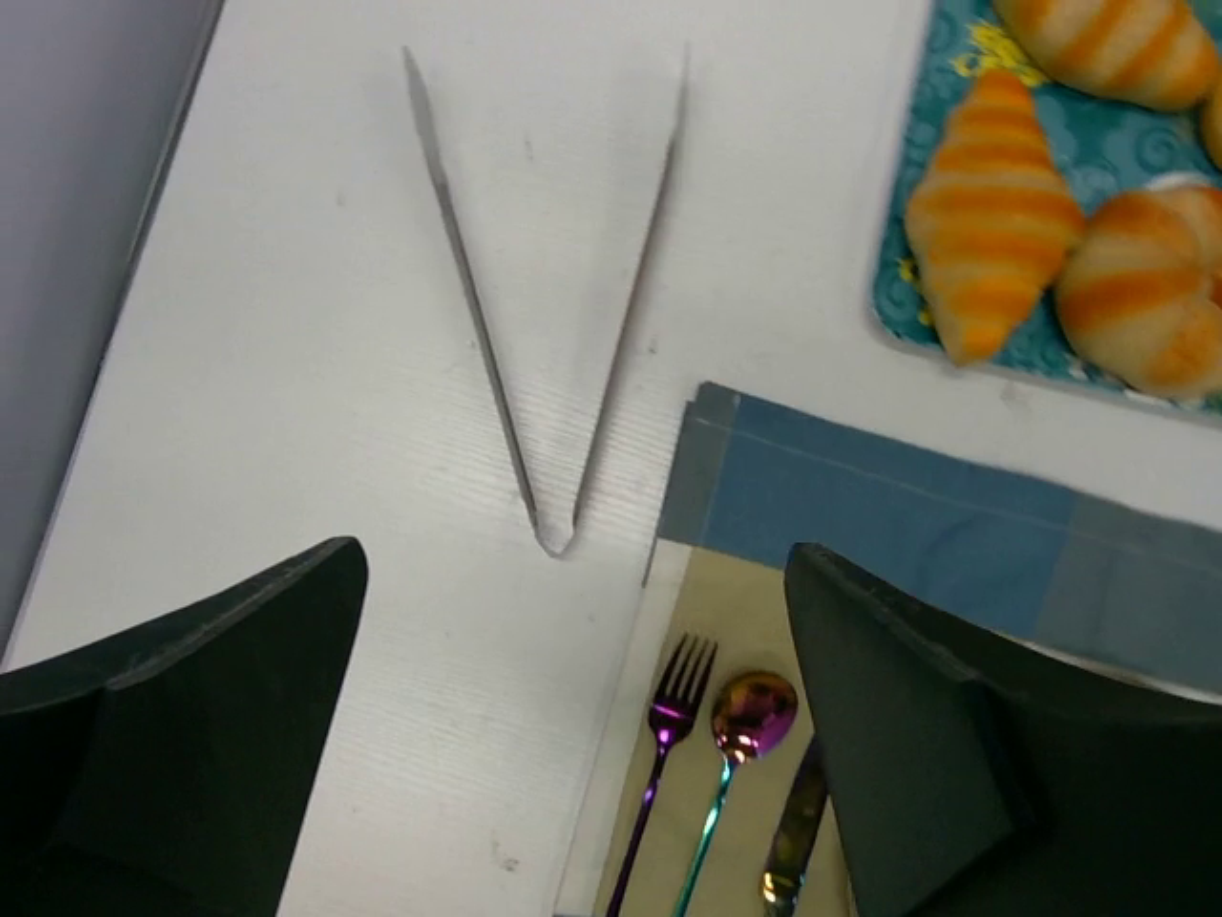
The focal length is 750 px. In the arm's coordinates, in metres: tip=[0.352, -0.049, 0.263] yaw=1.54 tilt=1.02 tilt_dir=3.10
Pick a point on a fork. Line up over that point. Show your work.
Fork: pixel (684, 677)
Going straight down, the gripper lands at: (584, 565)
Error right in the picture ≈ 0.051 m
Error up in the picture ≈ -0.055 m
Picture right, in the arm's axes = (cos(yaw), sin(yaw)) = (cos(1.54), sin(1.54)) = (0.031, 1.000)
Picture up, in the arm's axes = (-sin(yaw), cos(yaw)) = (-1.000, 0.031)
Move = error right × picture right + error up × picture up = 0.051 × (0.031, 1.000) + (-0.055) × (-1.000, 0.031) = (0.057, 0.049) m
Target = tip + move = (0.352, -0.049) + (0.057, 0.049) = (0.409, 0.000) m
Length of the move = √(0.057² + 0.049²) = 0.075 m
Lined up before the move (within 0.02 m)? 0.075 ≥ 0.02, so no
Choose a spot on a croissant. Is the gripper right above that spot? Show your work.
Croissant: pixel (995, 220)
Going straight down, the gripper lands at: (584, 565)
Error right in the picture ≈ 0.192 m
Error up in the picture ≈ 0.161 m
Picture right, in the arm's axes = (cos(yaw), sin(yaw)) = (cos(1.54), sin(1.54)) = (0.031, 1.000)
Picture up, in the arm's axes = (-sin(yaw), cos(yaw)) = (-1.000, 0.031)
Move = error right × picture right + error up × picture up = 0.192 × (0.031, 1.000) + 0.161 × (-1.000, 0.031) = (-0.155, 0.197) m
Target = tip + move = (0.352, -0.049) + (-0.155, 0.197) = (0.197, 0.148) m
Length of the move = √((-0.155)² + 0.197²) = 0.251 m
Lined up (within 0.02 m)? 0.251 ≥ 0.02, so no
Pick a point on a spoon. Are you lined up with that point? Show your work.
Spoon: pixel (757, 702)
Going straight down, the gripper lands at: (584, 565)
Error right in the picture ≈ 0.083 m
Error up in the picture ≈ -0.064 m
Picture right, in the arm's axes = (cos(yaw), sin(yaw)) = (cos(1.54), sin(1.54)) = (0.031, 1.000)
Picture up, in the arm's axes = (-sin(yaw), cos(yaw)) = (-1.000, 0.031)
Move = error right × picture right + error up × picture up = 0.083 × (0.031, 1.000) + (-0.064) × (-1.000, 0.031) = (0.067, 0.081) m
Target = tip + move = (0.352, -0.049) + (0.067, 0.081) = (0.419, 0.032) m
Length of the move = √(0.067² + 0.081²) = 0.105 m
Lined up (within 0.02 m)? 0.105 ≥ 0.02, so no
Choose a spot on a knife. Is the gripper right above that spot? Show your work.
Knife: pixel (795, 835)
Going straight down, the gripper lands at: (584, 565)
Error right in the picture ≈ 0.106 m
Error up in the picture ≈ -0.133 m
Picture right, in the arm's axes = (cos(yaw), sin(yaw)) = (cos(1.54), sin(1.54)) = (0.031, 1.000)
Picture up, in the arm's axes = (-sin(yaw), cos(yaw)) = (-1.000, 0.031)
Move = error right × picture right + error up × picture up = 0.106 × (0.031, 1.000) + (-0.133) × (-1.000, 0.031) = (0.136, 0.102) m
Target = tip + move = (0.352, -0.049) + (0.136, 0.102) = (0.488, 0.053) m
Length of the move = √(0.136² + 0.102²) = 0.170 m
Lined up (within 0.02 m)? 0.170 ≥ 0.02, so no
